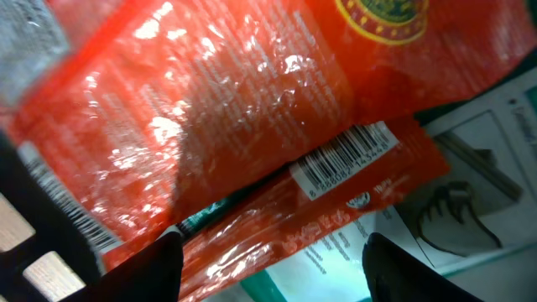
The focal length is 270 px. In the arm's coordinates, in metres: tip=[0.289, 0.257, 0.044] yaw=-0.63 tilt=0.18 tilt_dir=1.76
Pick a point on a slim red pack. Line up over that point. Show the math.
Slim red pack: at (286, 217)
Going straight down, the gripper lands at: (267, 247)
Offset right in the picture ≈ 0.006 m
Offset up in the picture ≈ 0.014 m
Picture right, in the arm's axes = (cos(yaw), sin(yaw)) = (cos(-0.63), sin(-0.63)) = (0.808, -0.589)
Picture up, in the arm's axes = (-sin(yaw), cos(yaw)) = (0.589, 0.808)
Move = offset right × picture right + offset up × picture up = 0.006 × (0.808, -0.589) + 0.014 × (0.589, 0.808) = (0.013, 0.008) m
Goal = tip + move = (0.289, 0.257) + (0.013, 0.008) = (0.302, 0.265) m
Length of the move = √(0.013² + 0.008²) = 0.015 m
Lined up already (within 0.02 m)? 0.015 < 0.02, so yes
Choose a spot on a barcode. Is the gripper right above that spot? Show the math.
Barcode: at (336, 160)
Going straight down, the gripper lands at: (267, 247)
Offset right in the picture ≈ 0.020 m
Offset up in the picture ≈ 0.036 m
Picture right, in the arm's axes = (cos(yaw), sin(yaw)) = (cos(-0.63), sin(-0.63)) = (0.808, -0.589)
Picture up, in the arm's axes = (-sin(yaw), cos(yaw)) = (0.589, 0.808)
Move = offset right × picture right + offset up × picture up = 0.020 × (0.808, -0.589) + 0.036 × (0.589, 0.808) = (0.037, 0.017) m
Goal = tip + move = (0.289, 0.257) + (0.037, 0.017) = (0.326, 0.274) m
Length of the move = √(0.037² + 0.017²) = 0.041 m
Lined up (within 0.02 m)? 0.041 ≥ 0.02, so no
